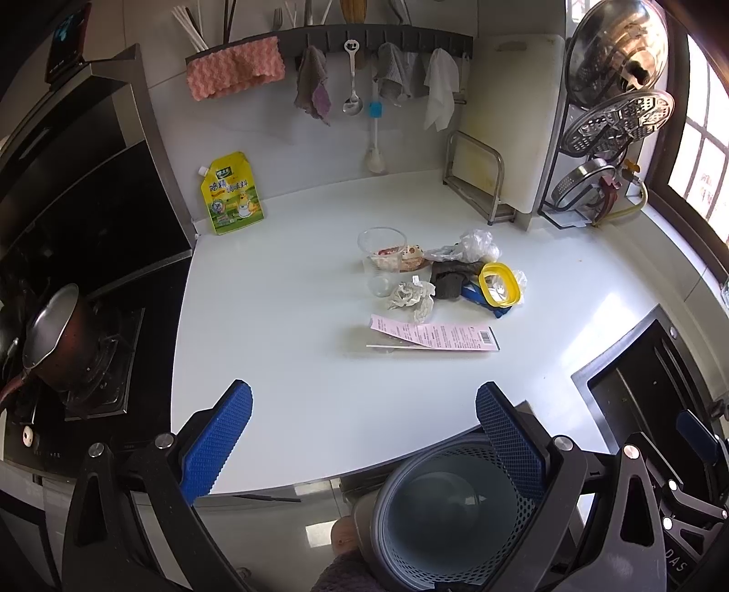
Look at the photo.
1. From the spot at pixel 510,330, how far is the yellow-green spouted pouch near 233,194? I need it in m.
0.617
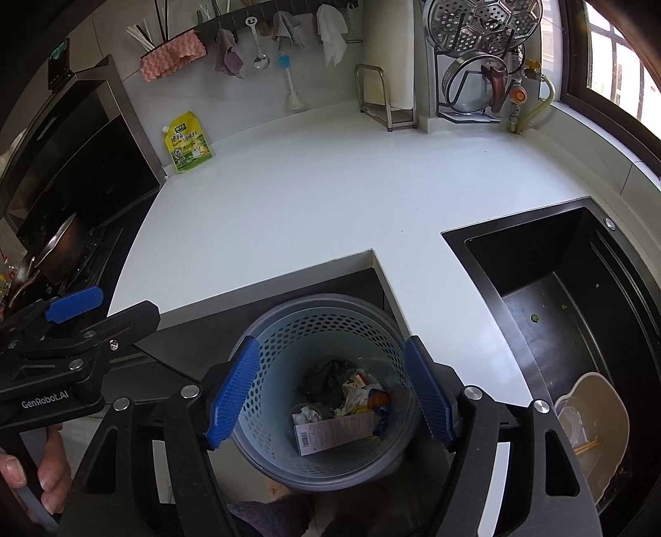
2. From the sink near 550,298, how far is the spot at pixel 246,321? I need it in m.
0.622
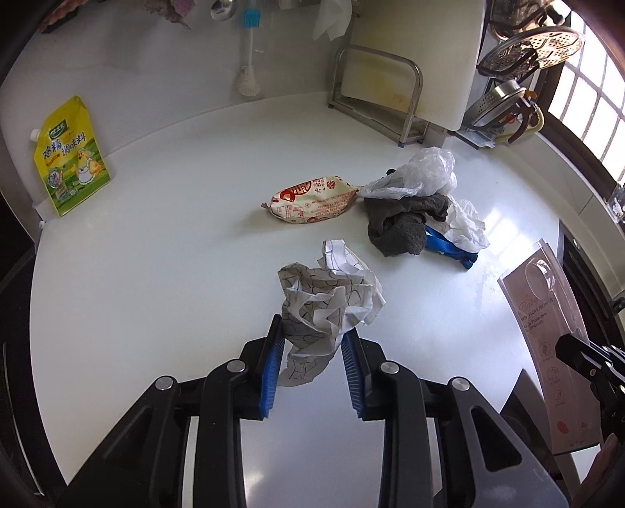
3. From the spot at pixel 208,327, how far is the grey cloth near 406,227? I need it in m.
0.199
